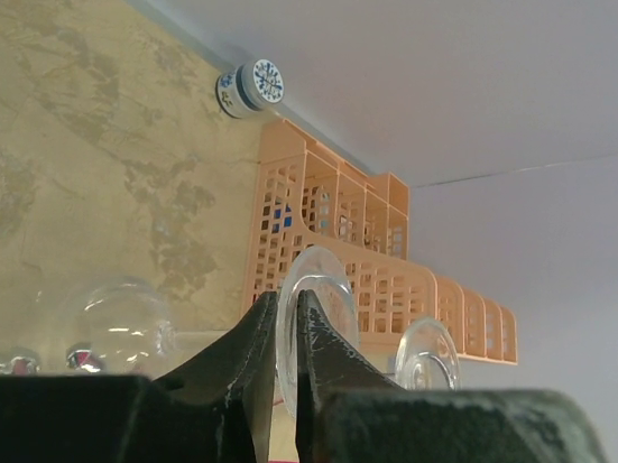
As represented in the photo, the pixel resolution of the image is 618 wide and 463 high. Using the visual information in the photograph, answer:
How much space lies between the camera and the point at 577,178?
81.9cm

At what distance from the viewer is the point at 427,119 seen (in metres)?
0.745

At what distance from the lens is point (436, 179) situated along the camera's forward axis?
98.4 centimetres

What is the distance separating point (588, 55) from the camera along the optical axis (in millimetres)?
559

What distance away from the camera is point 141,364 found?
0.470 meters

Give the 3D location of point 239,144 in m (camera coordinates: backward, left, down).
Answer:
(-0.619, 0.099, -0.124)

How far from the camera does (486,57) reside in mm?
585

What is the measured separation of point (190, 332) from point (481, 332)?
360mm

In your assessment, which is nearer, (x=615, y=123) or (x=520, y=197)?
(x=615, y=123)

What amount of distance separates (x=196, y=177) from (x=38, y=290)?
224 mm

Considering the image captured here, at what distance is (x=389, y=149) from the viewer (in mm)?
868

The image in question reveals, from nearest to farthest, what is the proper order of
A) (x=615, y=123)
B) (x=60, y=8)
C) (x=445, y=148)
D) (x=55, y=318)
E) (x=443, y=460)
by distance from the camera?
(x=443, y=460) < (x=55, y=318) < (x=60, y=8) < (x=615, y=123) < (x=445, y=148)

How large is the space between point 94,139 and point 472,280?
0.746 m

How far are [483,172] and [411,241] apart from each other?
22.0 cm

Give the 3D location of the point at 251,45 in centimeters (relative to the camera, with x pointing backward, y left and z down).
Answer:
(-60.2, 8.0, -25.9)

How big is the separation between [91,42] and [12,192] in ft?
0.601

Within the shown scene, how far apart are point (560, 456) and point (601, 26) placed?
25.24 inches

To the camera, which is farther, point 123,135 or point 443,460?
point 123,135

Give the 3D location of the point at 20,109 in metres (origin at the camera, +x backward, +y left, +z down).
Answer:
(-0.398, 0.265, -0.112)

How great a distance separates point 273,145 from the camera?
64.0 cm

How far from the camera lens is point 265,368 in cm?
9.9

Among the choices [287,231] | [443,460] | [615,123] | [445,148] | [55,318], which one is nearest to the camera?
[443,460]

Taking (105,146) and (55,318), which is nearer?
(55,318)
